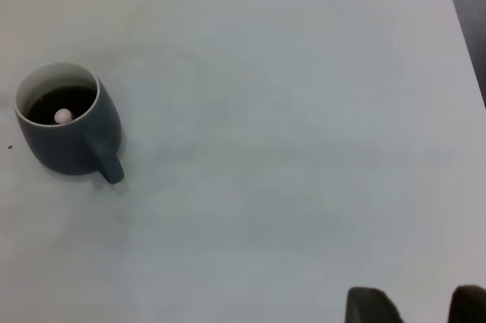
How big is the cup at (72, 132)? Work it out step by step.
Physical size ≈ 11.6 cm
Edge pixels: (50, 63), (86, 173)
Apparent size = √((86 - 50)² + (173 - 63)²) = 116 px
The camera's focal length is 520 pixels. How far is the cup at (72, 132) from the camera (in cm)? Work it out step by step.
Depth = focal length · physical size / apparent size = 520 · 11.6 / 116 = 52.0 cm
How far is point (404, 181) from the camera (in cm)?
54.4
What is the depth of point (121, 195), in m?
0.531
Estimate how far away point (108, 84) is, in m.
0.604
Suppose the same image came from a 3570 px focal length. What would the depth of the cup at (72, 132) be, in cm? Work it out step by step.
Depth = focal length · physical size / apparent size = 3570 · 11.6 / 116 = 357.0 cm
